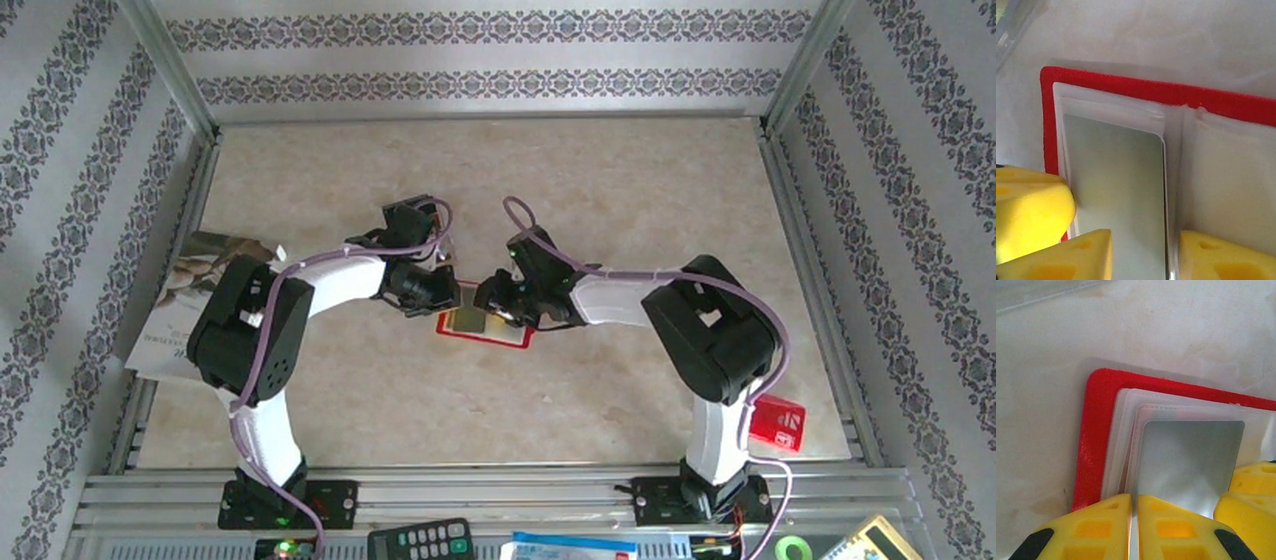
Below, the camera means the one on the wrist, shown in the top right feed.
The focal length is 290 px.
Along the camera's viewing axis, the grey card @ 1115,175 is 10.8 centimeters out.
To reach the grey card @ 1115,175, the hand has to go left.
